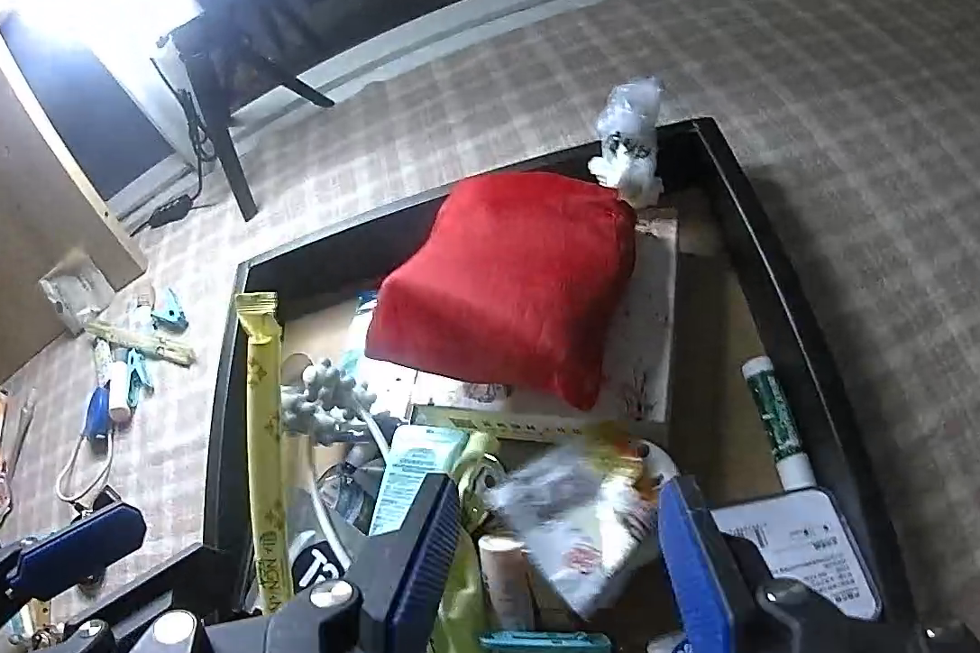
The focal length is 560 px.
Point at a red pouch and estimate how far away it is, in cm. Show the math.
Location: (512, 282)
Edges: (415, 252), (617, 306)
Apparent size = sqrt((617 - 415)^2 + (306 - 252)^2) = 209 px
True size: about 9.2 cm
Depth = focal length * true size / apparent size = 560 * 9.2 / 209 = 24.7 cm
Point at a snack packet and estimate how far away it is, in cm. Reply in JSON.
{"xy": [582, 527], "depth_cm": 19.9}
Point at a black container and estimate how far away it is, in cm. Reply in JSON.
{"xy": [746, 212], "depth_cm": 26.2}
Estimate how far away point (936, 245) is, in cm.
28.1
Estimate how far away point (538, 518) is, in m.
0.203
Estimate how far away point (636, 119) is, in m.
0.282
